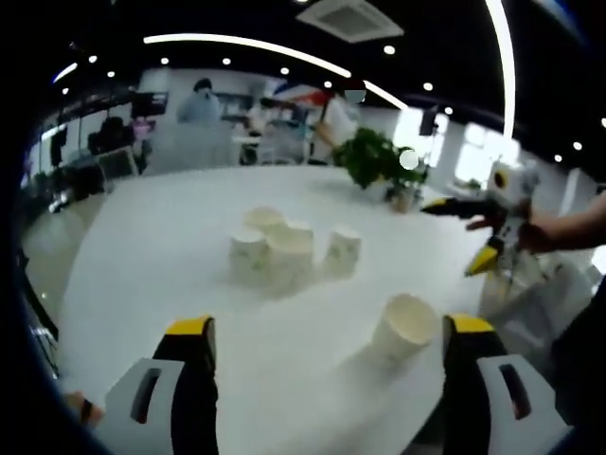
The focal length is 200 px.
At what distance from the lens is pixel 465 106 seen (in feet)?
9.704

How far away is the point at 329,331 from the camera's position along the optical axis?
0.263 m

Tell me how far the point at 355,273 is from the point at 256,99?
5168 mm

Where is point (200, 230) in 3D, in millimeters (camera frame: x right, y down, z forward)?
(-291, -5, 412)

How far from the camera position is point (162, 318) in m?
0.199

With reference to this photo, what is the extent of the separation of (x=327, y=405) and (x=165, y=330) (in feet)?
0.750

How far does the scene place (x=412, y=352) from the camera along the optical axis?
0.175 meters

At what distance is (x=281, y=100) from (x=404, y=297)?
5.531 meters

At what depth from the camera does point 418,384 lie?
0.191 meters

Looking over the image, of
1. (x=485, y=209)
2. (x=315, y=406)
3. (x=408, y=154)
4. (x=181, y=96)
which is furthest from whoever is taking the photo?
(x=181, y=96)

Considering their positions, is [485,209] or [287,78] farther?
[287,78]

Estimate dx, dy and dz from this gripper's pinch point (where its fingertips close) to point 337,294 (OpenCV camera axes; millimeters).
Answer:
(26, 55, 211)

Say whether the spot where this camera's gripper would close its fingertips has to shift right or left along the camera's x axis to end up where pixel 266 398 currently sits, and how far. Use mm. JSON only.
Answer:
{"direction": "left", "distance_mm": 60}

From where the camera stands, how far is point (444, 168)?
13.829 ft

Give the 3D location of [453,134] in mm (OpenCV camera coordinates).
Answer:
(3233, -2466, 3843)

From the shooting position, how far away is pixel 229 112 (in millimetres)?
3676

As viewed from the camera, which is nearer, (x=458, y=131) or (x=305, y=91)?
(x=458, y=131)

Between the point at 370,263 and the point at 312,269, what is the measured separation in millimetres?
138

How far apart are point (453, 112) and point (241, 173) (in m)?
5.345

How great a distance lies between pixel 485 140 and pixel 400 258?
5151 mm

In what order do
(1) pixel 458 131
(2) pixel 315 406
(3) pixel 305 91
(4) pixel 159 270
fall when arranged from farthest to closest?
(3) pixel 305 91
(1) pixel 458 131
(4) pixel 159 270
(2) pixel 315 406

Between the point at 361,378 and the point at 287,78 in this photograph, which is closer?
the point at 361,378

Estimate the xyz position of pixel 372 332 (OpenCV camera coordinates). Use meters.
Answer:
(0.074, 0.149, 0.272)

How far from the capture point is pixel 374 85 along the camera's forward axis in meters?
4.009

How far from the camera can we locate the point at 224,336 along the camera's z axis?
0.217m

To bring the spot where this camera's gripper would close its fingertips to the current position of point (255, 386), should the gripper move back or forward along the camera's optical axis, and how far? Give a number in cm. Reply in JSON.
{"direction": "forward", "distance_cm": 4.5}

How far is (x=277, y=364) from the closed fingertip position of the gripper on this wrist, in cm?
14.4
